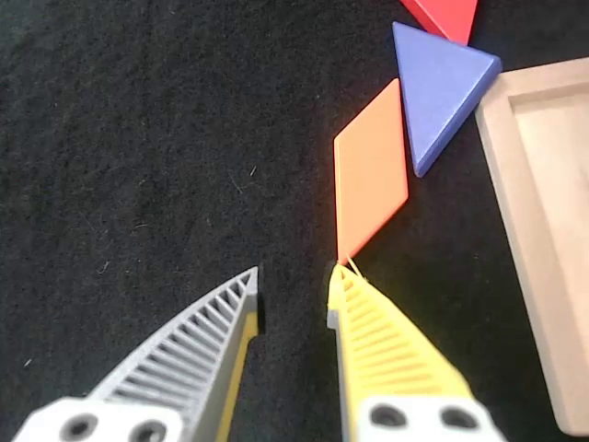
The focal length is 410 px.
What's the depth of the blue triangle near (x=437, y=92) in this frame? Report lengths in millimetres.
154
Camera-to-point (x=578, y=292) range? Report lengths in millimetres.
135
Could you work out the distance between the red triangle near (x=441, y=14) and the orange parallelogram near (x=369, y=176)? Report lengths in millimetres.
73
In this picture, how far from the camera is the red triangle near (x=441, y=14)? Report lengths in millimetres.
164
